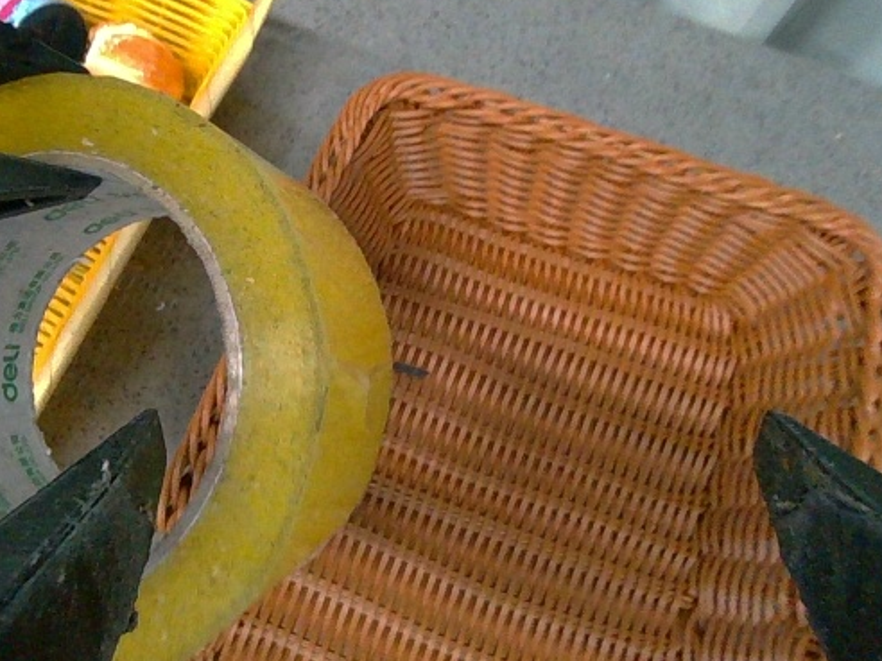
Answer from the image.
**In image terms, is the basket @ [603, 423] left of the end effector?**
no

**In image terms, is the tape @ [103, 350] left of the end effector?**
yes

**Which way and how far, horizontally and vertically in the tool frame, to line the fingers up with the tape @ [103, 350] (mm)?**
left: 141 millimetres / down: 128 millimetres

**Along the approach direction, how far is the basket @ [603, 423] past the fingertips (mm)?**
~163 millimetres

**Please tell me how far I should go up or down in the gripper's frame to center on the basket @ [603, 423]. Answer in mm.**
down: 148 millimetres

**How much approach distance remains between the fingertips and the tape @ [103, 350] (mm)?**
~190 millimetres

